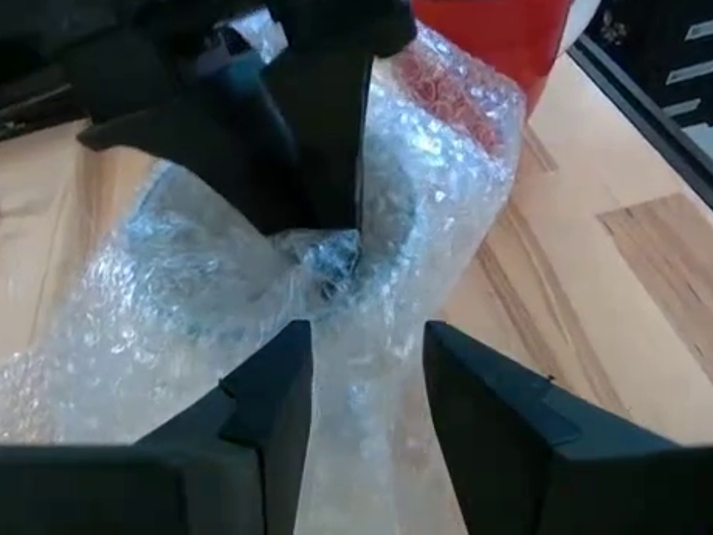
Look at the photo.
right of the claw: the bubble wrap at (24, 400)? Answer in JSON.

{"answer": false}

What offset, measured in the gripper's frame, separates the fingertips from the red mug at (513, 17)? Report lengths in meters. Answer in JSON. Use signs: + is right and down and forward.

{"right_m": 0.071, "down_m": -0.081, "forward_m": 0.143}

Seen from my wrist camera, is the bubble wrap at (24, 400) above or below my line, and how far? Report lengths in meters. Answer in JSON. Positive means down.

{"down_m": 0.097}

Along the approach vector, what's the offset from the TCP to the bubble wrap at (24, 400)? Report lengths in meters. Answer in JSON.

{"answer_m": 0.114}

